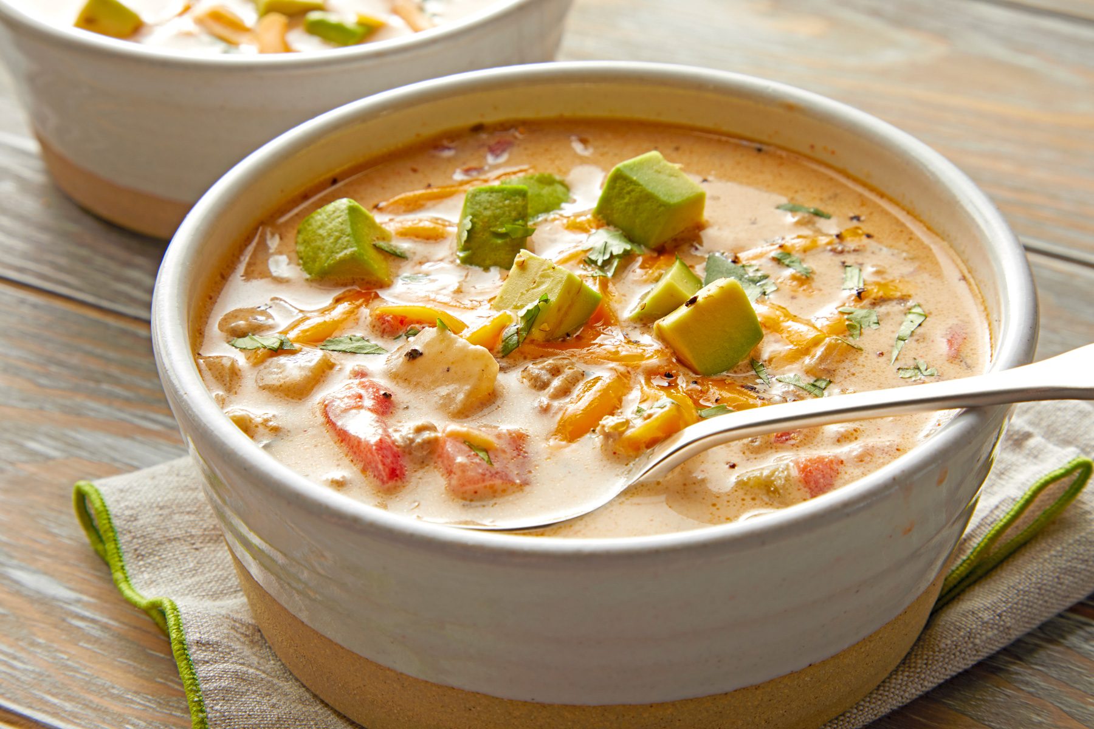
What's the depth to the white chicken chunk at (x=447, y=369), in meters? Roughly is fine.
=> 0.32
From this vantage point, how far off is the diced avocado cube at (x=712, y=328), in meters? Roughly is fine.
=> 0.32
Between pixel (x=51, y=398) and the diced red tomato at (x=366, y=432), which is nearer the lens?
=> diced red tomato at (x=366, y=432)
